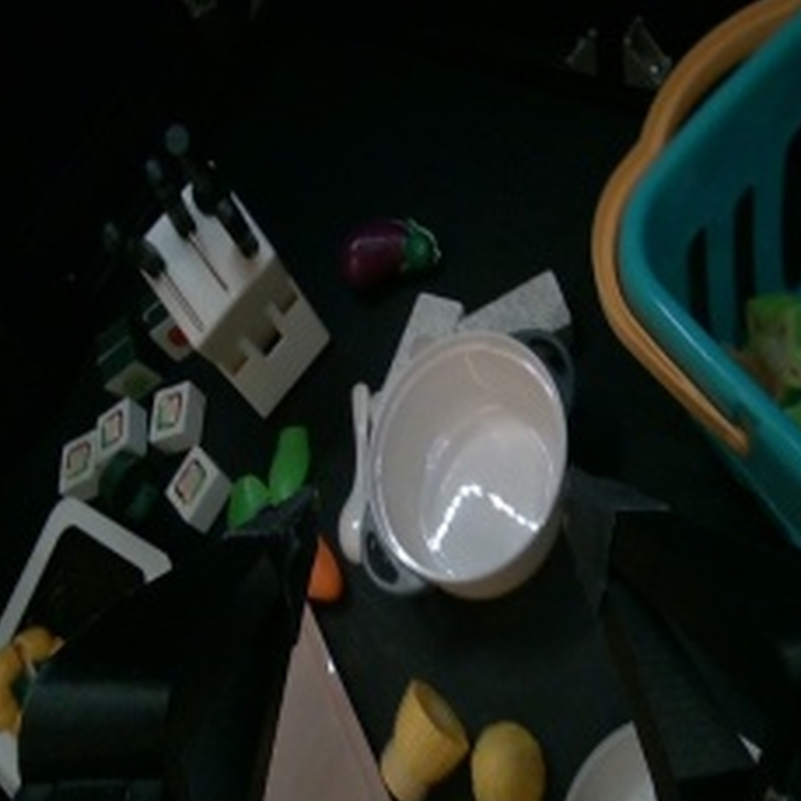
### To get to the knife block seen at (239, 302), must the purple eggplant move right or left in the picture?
Left.

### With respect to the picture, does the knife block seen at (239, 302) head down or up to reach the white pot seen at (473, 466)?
Down.

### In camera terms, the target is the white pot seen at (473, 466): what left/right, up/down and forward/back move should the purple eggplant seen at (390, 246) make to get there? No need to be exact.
Right: 6 cm / down: 13 cm / back: 6 cm.

